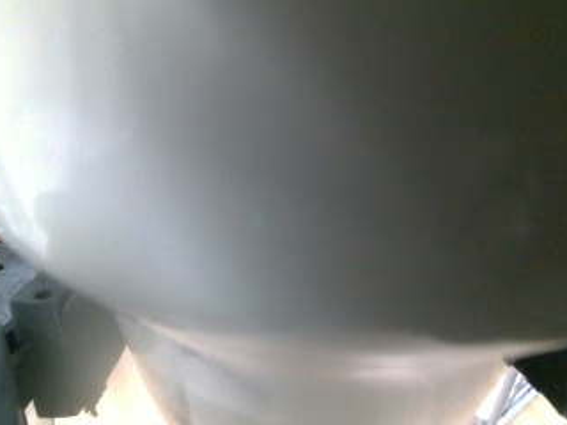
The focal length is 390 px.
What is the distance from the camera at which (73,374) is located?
72mm

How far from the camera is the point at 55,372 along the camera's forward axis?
0.232ft

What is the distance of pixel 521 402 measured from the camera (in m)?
0.24

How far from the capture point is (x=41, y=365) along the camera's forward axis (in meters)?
0.07
